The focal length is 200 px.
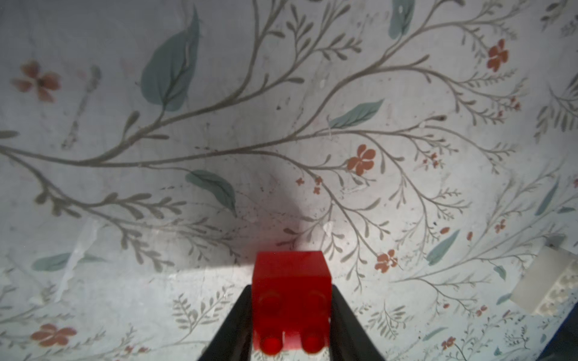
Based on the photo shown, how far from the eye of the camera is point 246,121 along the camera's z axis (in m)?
0.084

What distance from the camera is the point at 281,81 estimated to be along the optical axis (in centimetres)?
8.2

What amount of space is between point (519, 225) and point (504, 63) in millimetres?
139

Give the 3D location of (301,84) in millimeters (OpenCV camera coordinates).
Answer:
(6, -38, 85)

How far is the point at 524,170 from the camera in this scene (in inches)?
5.87

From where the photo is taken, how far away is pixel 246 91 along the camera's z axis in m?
0.080

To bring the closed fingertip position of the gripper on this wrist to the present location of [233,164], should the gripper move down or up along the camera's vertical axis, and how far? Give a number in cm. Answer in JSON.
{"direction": "up", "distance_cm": 5.7}

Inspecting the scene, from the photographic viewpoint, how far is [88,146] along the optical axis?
0.234ft

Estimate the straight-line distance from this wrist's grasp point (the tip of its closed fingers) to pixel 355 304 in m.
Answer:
0.077

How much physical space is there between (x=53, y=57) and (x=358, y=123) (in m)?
0.113

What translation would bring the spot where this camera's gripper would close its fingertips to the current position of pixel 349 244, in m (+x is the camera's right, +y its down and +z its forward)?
(0.037, -0.014, 0.028)

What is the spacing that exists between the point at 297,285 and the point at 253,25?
9.2 cm

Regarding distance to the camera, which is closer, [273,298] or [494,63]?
[273,298]

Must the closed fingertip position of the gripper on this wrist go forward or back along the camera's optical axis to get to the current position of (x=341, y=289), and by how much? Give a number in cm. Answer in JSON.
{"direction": "forward", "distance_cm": 4.0}

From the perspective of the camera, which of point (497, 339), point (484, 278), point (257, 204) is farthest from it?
point (497, 339)

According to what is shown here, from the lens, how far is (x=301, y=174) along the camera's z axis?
99 millimetres

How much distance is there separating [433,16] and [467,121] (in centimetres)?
6.0

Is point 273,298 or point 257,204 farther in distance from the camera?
point 257,204

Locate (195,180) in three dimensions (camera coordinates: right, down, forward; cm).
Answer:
(-3.9, 0.0, 8.6)

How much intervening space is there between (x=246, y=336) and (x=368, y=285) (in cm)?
9.8

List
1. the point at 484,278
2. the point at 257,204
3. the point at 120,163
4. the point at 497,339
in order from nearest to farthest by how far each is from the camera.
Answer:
the point at 120,163 → the point at 257,204 → the point at 484,278 → the point at 497,339

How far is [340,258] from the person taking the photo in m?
0.126

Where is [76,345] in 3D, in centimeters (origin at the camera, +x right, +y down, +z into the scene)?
(-10.0, 7.3, 9.5)

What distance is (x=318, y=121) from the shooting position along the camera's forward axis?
0.092m

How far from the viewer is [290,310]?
7.9 cm

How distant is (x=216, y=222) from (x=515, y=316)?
361mm

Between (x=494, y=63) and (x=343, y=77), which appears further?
(x=494, y=63)
